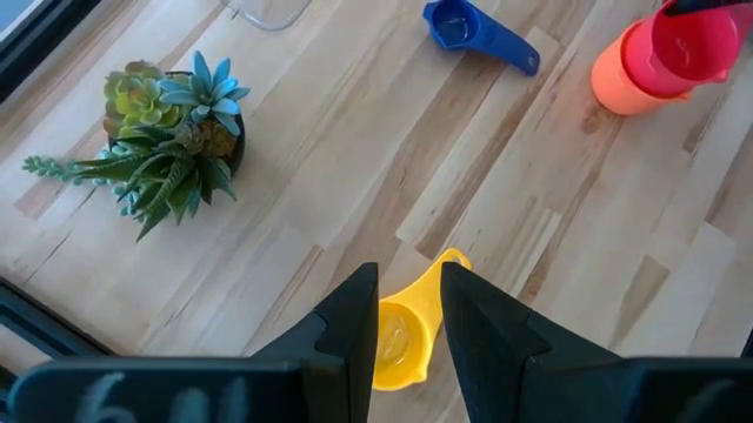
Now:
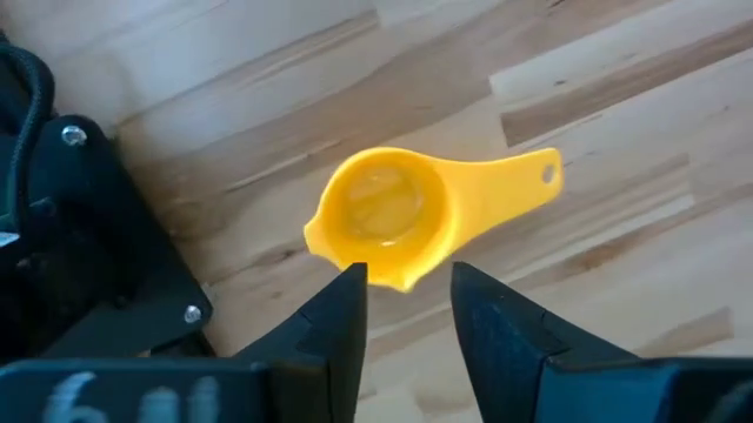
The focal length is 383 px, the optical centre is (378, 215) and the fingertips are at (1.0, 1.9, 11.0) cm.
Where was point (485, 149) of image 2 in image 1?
[418, 270]
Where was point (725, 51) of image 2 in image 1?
[502, 141]
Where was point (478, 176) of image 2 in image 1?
[418, 290]
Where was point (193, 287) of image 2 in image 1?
out of view
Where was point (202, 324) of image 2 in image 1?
out of view
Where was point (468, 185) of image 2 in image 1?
[417, 297]
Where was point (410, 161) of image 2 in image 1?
[383, 306]
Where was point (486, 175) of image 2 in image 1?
[422, 286]
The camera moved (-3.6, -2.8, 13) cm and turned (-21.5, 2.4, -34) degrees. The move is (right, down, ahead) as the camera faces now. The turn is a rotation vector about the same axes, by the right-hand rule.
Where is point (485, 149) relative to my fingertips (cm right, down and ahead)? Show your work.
Match in image 1: (418, 270)
Lens distortion: small
Without the rotation = (418, 270) rotated by (21.5, -2.4, 34) degrees = (407, 141)
Shift in x = 407 - 485 = -78 px
Pixels from centre = 407 - 378 = 29 px
Depth = (focal length * move right - pixels from centre * move ahead) / shift = (383 * (-3.6) - 29 * 13) / (-78) = (-1378.8 - 377) / (-78) = -1755.8 / (-78) = 22.5 cm
Right of the camera = (x - centre x) * depth / focal length = (485 - 378) * 22.5 / 383 = 6.3 cm
Down from the camera = (y - centre y) * depth / focal length = (149 - 215) * 22.5 / 383 = -3.9 cm
From the fingertips = (right, down, depth) - fingertips = (6.3, -3.9, 22.5) - (1.0, 1.9, 11.0) = (5.3, -5.8, 11.5) cm
Between the fingers? no
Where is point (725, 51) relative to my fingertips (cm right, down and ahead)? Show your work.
Match in image 1: (502, 141)
Lens distortion: small
Without the rotation = (502, 141) rotated by (21.5, -2.4, 34) degrees = (564, 77)
Shift in x = 564 - 725 = -161 px
Pixels from centre = 564 - 378 = 186 px
Depth = (focal length * move right - pixels from centre * move ahead) / shift = (383 * (-3.6) - 186 * 13) / (-161) = (-1378.8 - 2418) / (-161) = -3796.8 / (-161) = 23.6 cm
Right of the camera ~ 21.6 cm
Down from the camera ~ -10.3 cm
From the fingertips = (right, down, depth) - fingertips = (21.6, -10.3, 23.6) - (1.0, 1.9, 11.0) = (20.6, -12.2, 12.6) cm
Between the fingers? no
